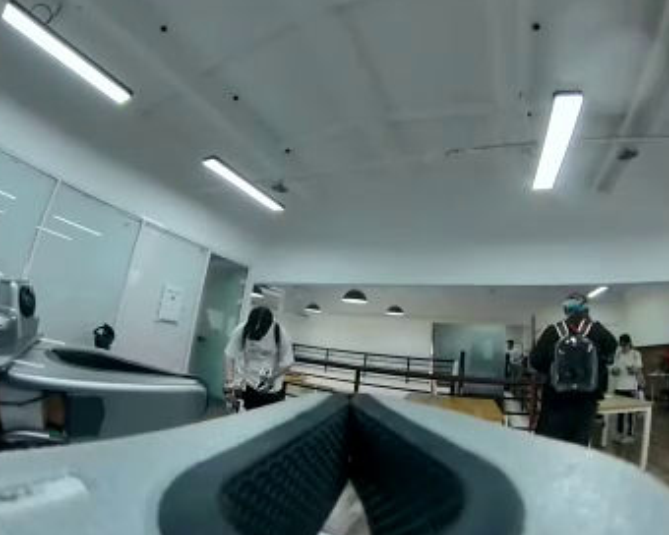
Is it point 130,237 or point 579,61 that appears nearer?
point 579,61

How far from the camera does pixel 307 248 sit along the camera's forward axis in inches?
185.96

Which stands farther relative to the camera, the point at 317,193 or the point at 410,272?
the point at 317,193

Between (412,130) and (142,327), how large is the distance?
4.00 metres

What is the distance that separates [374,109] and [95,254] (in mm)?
3485

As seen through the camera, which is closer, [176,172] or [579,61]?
[579,61]

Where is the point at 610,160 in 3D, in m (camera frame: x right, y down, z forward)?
(3.206, -1.199, 2.486)

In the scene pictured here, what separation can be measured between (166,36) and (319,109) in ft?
5.71

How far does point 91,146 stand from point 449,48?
383.1 centimetres

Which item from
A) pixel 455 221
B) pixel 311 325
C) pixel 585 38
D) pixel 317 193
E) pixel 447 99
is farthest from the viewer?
pixel 311 325

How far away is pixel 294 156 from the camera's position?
388.0 centimetres

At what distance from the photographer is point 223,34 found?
2138 mm

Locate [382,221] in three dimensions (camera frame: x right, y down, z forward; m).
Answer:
(0.712, -0.682, 4.287)

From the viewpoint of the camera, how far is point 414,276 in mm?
3913

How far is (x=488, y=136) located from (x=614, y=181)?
6.066 ft

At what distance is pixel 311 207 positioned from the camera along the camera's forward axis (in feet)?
15.96

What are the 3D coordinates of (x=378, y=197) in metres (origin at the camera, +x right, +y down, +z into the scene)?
(0.673, -1.065, 4.385)

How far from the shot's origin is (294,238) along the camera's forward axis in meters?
4.88

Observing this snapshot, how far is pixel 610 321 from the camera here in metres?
5.15

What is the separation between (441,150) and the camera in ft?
10.98

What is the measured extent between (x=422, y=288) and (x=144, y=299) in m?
3.55

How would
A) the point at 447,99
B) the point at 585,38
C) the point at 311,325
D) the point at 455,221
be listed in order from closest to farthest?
the point at 585,38 → the point at 447,99 → the point at 455,221 → the point at 311,325

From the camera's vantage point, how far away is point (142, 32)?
6.672ft
